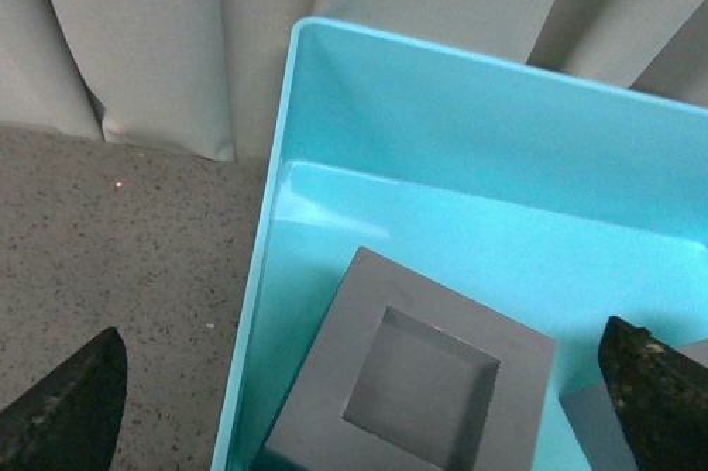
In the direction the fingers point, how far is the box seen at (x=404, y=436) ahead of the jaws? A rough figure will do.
Looks like 6 cm.
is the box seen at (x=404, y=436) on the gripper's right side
yep
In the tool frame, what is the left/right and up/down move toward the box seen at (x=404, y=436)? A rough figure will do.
Move the gripper 3 cm right and 9 cm down.
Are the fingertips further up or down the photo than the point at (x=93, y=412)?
In the photo, the fingertips appear further up.
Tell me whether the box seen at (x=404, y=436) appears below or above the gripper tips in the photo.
In the photo, the box seen at (x=404, y=436) is below the gripper tips.
